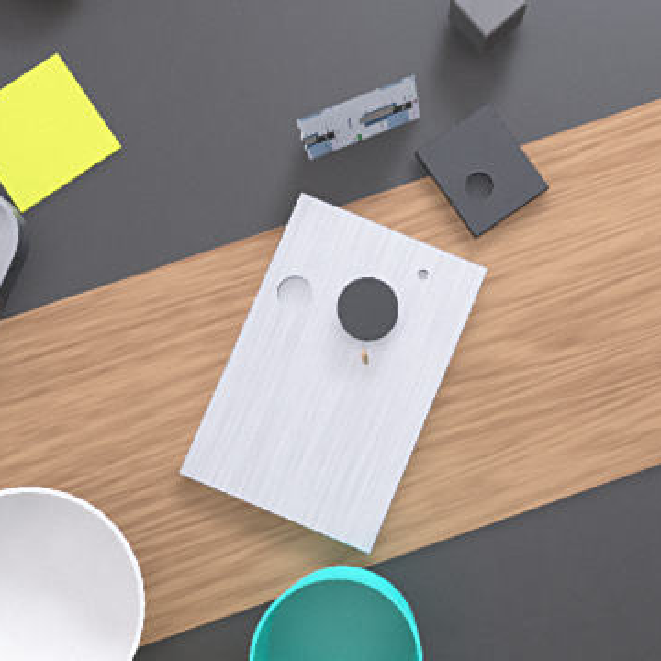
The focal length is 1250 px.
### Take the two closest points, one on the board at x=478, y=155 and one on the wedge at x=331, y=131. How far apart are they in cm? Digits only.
2

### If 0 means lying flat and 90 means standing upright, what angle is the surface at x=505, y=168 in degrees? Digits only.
0

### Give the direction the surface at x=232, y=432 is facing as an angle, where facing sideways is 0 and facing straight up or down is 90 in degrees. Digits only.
90

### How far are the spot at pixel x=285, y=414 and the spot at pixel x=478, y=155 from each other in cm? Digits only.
22

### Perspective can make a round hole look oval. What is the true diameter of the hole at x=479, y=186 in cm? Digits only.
2

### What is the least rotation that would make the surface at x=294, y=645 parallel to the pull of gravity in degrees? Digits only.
90

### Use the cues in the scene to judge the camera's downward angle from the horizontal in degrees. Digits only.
82

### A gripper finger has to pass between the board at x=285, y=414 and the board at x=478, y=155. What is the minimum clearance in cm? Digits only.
2

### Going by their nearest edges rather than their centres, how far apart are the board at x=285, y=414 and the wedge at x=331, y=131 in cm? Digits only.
3

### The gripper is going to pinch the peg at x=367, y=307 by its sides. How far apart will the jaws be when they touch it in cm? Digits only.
4

